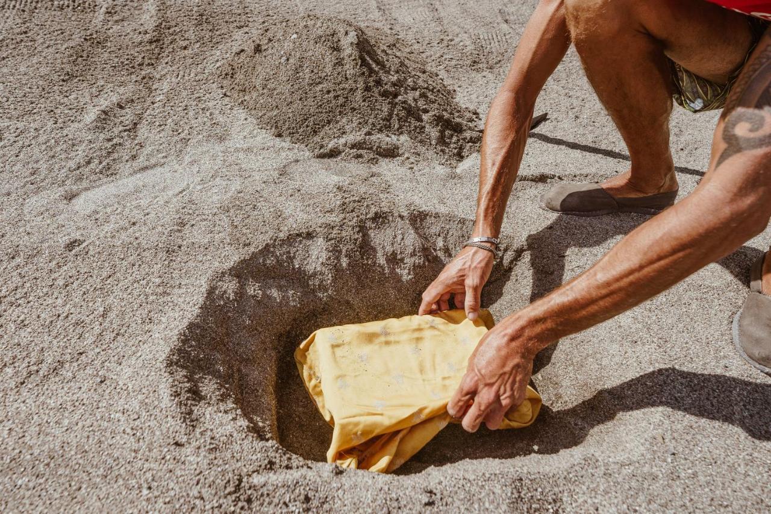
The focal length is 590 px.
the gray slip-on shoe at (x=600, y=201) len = 265 millimeters
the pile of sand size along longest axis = 628 millimeters
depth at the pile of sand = 1388 millimeters
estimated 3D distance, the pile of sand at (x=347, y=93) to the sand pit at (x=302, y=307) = 626 millimeters
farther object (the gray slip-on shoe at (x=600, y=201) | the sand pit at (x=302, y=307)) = the gray slip-on shoe
